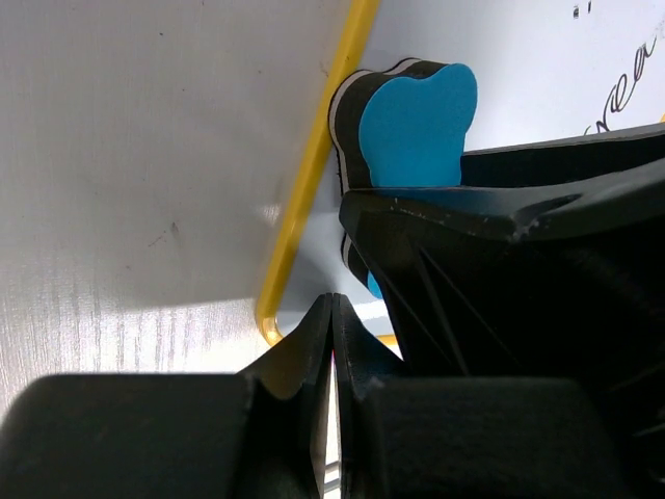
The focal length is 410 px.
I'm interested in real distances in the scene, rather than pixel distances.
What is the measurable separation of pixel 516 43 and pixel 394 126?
0.071 metres

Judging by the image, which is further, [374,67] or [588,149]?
[374,67]

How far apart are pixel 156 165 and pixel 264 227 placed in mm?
36

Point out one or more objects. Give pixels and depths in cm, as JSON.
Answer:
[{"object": "eraser", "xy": [416, 125], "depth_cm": 11.5}]

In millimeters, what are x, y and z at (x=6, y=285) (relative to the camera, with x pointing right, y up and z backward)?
(-80, -7, -98)

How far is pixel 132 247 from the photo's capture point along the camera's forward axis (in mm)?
109

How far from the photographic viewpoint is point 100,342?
11.7 cm

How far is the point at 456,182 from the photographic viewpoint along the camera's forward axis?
0.131 m

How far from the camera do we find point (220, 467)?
0.094ft

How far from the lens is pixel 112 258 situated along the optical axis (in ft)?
0.354

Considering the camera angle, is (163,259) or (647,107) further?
(647,107)

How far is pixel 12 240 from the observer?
0.094 m

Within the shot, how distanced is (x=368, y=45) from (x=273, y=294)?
0.083 meters

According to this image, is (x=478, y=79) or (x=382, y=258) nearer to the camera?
(x=382, y=258)

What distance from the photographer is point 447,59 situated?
0.432ft

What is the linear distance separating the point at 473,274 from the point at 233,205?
70 mm

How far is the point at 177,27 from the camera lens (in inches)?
3.58

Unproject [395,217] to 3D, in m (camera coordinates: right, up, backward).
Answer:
(0.015, 0.009, -0.100)
